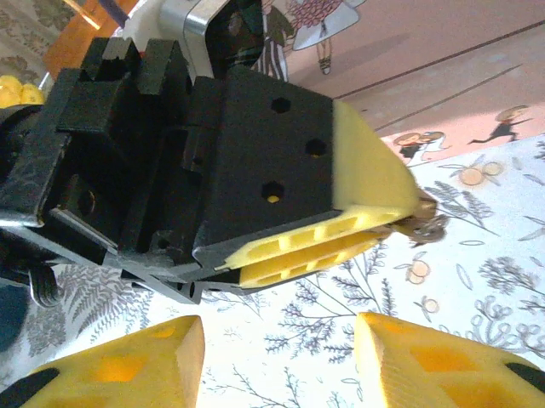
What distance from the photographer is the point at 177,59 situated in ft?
0.325

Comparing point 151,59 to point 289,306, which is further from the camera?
point 289,306

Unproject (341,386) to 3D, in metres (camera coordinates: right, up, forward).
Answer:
(0.037, -0.102, 0.185)

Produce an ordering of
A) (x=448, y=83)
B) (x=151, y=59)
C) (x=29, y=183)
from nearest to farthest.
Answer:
1. (x=29, y=183)
2. (x=151, y=59)
3. (x=448, y=83)

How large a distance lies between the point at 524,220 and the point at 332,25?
13.8 cm

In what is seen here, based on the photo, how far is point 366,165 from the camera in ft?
0.298

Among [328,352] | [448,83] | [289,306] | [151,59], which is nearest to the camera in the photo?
[151,59]

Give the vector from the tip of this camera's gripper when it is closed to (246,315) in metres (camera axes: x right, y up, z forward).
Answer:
(-0.021, -0.041, 0.135)

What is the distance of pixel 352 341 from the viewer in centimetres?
19.0

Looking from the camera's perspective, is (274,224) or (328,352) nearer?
(274,224)

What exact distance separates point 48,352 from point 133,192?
0.325m

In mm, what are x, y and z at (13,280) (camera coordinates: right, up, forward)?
(-85, -25, 106)

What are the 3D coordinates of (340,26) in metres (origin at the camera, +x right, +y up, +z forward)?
(0.031, 0.084, 0.157)

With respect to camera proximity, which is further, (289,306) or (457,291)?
(289,306)

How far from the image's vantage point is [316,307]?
207mm

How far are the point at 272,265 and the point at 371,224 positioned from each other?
0.039 meters

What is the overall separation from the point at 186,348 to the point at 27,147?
0.058 meters

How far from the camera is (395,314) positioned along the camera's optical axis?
0.184m

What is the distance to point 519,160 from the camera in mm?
179

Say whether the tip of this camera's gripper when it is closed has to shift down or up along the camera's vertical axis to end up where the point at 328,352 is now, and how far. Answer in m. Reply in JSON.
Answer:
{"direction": "down", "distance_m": 0.052}

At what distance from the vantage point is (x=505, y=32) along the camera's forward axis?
0.122 m

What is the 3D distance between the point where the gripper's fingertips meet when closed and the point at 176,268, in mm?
34

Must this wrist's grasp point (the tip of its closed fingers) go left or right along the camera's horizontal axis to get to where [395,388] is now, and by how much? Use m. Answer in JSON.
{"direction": "right", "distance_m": 0.022}

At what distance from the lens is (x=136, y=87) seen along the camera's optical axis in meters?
0.087

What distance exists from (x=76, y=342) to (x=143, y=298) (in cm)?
9.0

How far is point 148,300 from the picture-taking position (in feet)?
0.910

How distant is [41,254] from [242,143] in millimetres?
75
